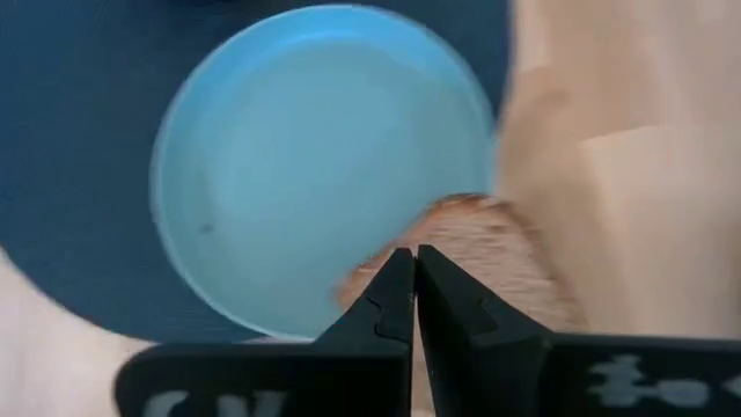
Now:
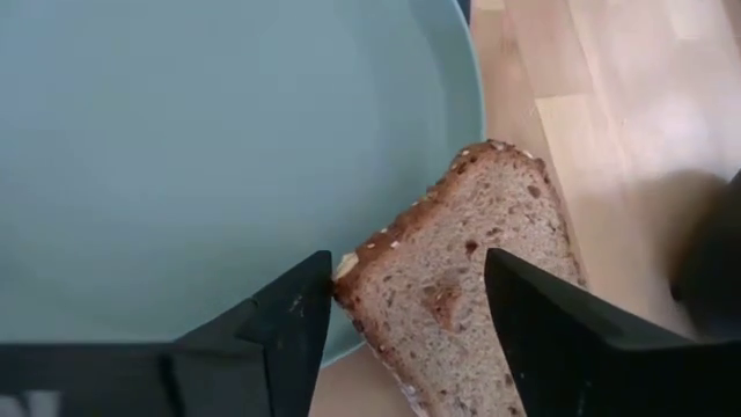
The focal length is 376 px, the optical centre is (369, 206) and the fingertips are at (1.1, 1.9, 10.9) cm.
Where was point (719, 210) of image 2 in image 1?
out of view
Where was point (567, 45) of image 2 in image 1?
[630, 85]
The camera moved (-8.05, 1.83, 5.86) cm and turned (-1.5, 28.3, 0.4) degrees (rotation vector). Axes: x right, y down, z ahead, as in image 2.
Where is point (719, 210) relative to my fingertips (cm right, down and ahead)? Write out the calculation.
Match in image 1: out of view, so can't triangulate
Depth ≈ 20.3 cm
Right of the camera ≈ 19.1 cm
Down from the camera ≈ 0.2 cm
From the fingertips = (right, down, depth) - fingertips = (19.1, 0.2, 20.3) - (1.1, 1.9, 10.9) = (18.0, -1.7, 9.4) cm
If I closed now, would that point be between the fingertips? no
